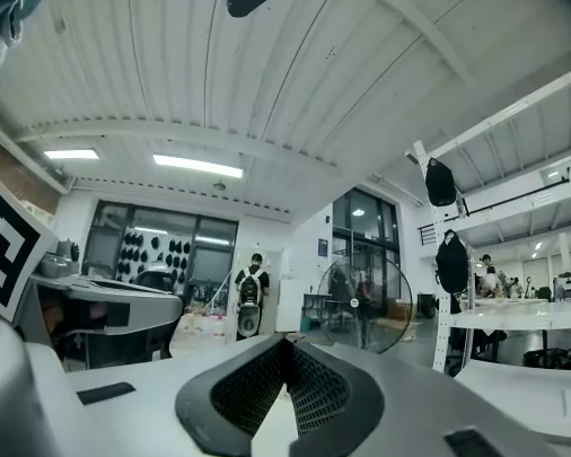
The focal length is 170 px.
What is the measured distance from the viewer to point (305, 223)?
4165mm

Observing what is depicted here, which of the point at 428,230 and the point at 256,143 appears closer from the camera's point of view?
the point at 256,143

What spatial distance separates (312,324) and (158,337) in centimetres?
308.3

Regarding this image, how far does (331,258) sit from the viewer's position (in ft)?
13.547

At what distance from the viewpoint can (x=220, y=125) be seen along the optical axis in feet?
6.027

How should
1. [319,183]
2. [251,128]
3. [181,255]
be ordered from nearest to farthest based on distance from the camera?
[251,128], [319,183], [181,255]

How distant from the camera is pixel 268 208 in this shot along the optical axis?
3.844 meters

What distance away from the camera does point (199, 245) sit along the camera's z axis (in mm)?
3446

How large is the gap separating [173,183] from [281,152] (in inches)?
91.23

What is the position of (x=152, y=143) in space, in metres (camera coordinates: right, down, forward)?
(-1.886, -1.268, 2.010)

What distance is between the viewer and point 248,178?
2860mm

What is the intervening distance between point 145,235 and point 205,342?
8.567 ft

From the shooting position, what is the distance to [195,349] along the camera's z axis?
193.7cm

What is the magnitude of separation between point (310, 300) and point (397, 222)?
15.864 feet

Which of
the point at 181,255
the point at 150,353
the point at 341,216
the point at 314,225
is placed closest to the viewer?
the point at 150,353

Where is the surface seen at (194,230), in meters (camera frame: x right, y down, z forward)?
(-1.993, 0.018, 3.509)

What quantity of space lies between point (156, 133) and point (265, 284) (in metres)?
2.599

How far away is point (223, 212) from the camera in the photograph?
3538 mm

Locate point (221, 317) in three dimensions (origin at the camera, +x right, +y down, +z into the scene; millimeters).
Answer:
(-1131, 1546, 2645)

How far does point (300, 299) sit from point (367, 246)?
9.805 feet

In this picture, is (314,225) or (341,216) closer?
(314,225)

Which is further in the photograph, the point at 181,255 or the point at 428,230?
the point at 428,230

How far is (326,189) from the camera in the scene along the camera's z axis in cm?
271.1
